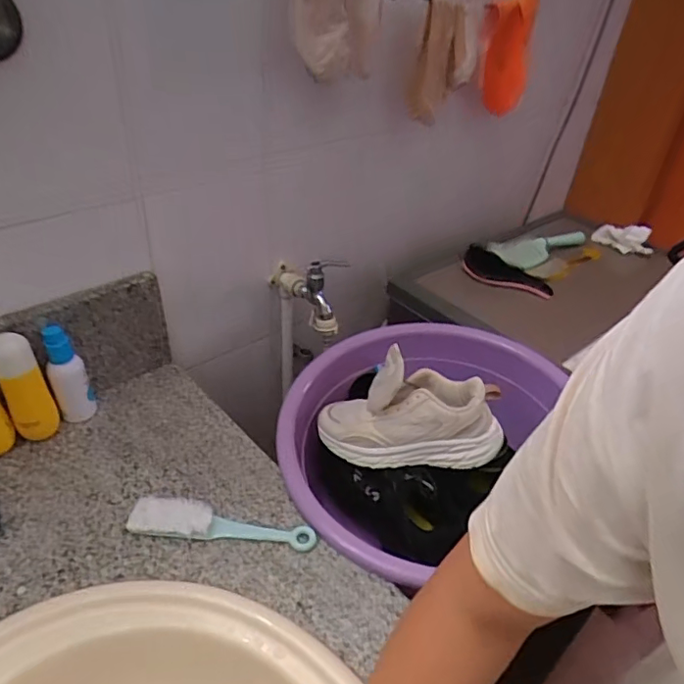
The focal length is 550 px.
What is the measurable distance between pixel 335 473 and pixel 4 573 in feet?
1.303

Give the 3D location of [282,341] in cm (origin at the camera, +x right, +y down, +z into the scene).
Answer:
(-10.9, -0.1, 100.4)

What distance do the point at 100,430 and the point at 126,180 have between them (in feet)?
1.905

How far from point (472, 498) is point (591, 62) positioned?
3.407 ft

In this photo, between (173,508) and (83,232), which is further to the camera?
(83,232)

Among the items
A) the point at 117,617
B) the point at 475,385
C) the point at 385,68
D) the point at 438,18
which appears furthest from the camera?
the point at 385,68

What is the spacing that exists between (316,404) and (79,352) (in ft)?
1.098

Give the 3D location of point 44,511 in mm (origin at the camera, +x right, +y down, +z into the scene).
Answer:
(-342, 194, 628)

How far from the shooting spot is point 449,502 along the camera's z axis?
0.760 meters

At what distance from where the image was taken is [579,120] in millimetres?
1331

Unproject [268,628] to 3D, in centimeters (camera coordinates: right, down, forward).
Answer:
(-7.2, 28.0, 53.3)

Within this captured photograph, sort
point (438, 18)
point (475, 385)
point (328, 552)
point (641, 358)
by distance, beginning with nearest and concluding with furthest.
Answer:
point (641, 358) → point (328, 552) → point (475, 385) → point (438, 18)

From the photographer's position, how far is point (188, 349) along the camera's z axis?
36.72 inches

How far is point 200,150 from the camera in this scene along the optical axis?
0.891m

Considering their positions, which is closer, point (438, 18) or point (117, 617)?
point (117, 617)

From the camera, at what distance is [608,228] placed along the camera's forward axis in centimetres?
118.0

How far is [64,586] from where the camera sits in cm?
55.9

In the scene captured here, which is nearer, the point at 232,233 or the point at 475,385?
the point at 475,385

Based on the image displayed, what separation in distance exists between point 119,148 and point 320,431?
62.6 cm

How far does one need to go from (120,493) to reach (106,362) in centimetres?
20.3

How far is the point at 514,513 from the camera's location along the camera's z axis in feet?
1.045

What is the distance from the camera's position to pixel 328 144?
0.945 meters

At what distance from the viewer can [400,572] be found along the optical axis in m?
0.578
